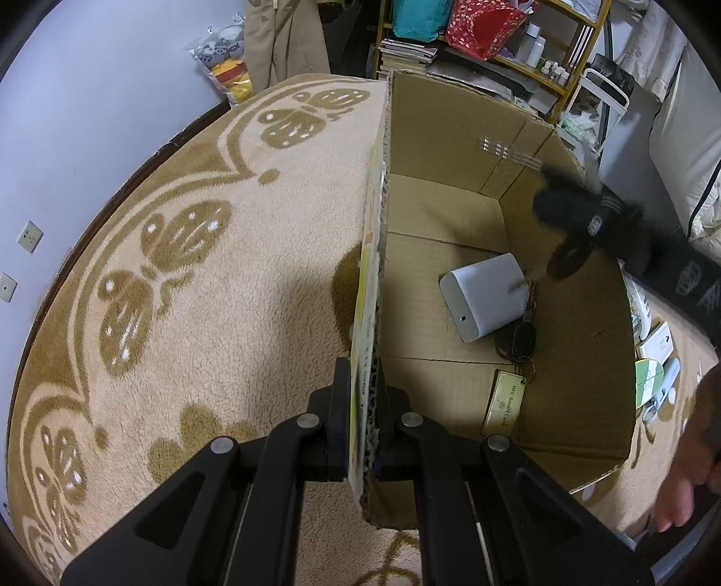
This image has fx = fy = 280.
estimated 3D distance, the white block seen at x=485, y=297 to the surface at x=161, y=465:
27.4 cm
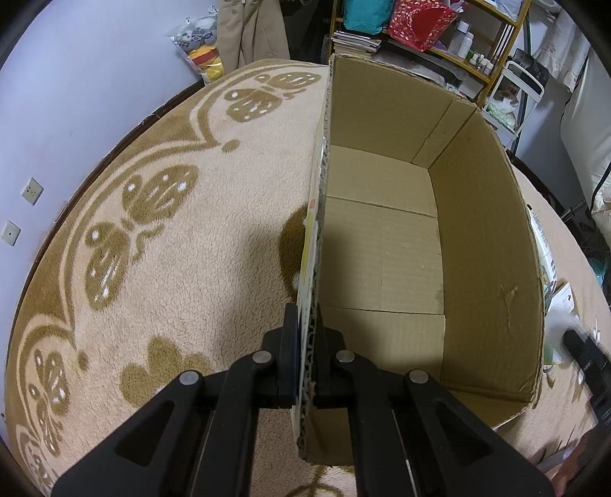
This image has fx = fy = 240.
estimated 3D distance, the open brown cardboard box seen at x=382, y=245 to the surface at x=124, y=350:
26.1 cm
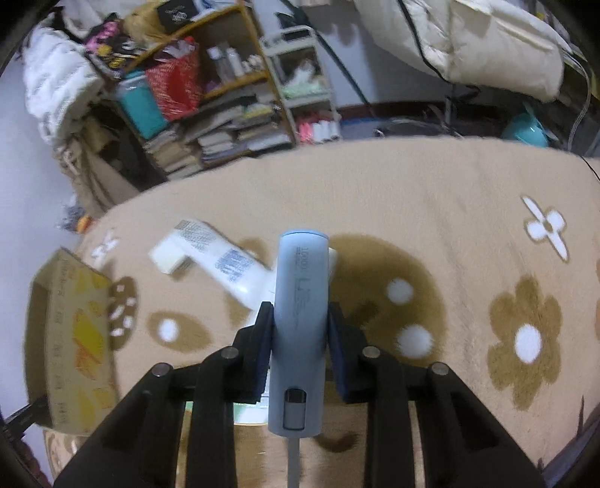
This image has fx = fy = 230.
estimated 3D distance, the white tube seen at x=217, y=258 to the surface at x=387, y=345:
17.3 cm
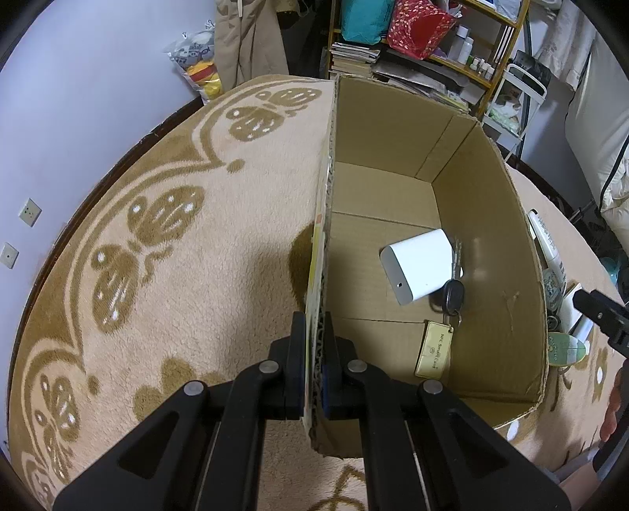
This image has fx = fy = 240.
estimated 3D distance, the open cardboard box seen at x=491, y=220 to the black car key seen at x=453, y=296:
7.3 cm
